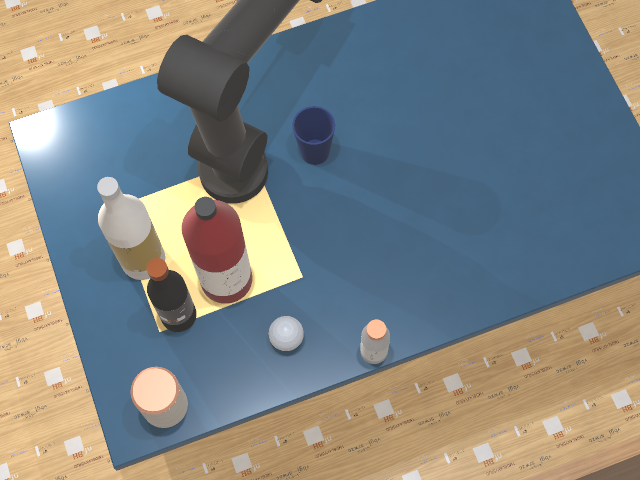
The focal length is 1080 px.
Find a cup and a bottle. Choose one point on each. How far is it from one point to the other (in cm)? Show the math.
Cup: at (314, 131), depth ≈ 188.6 cm
Bottle: at (128, 229), depth ≈ 163.6 cm
Offset in the image plane ≈ 32.9 cm
Depth offset = 188.6 - 163.6 = 25.0 cm
Distance = sqrt(offset in the image plane^2 + depth offset^2) = sqrt(32.9^2 + 25.0^2) = 41.3 cm
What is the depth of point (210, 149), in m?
1.733
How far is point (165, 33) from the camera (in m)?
2.815
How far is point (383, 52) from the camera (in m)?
1.975
